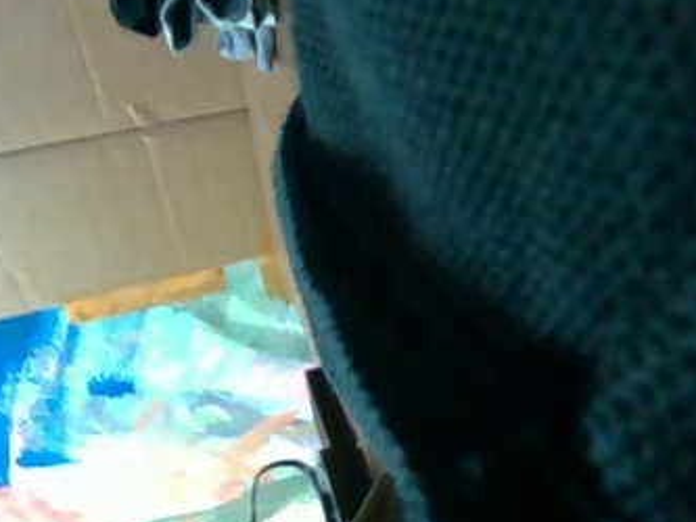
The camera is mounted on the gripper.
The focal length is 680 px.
dist the surface at (228, 358) to the surface at (38, 389)	0.268 m
camera depth of the surface at (49, 487)	1.093 m
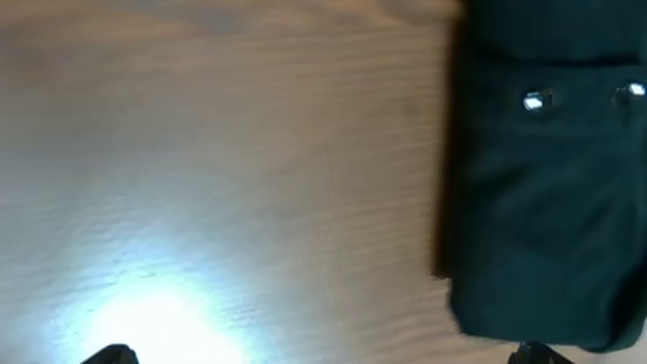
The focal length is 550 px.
dist the surface at (500, 163) to the surface at (182, 303)	0.145 m
camera depth of the surface at (117, 209)	0.207 m
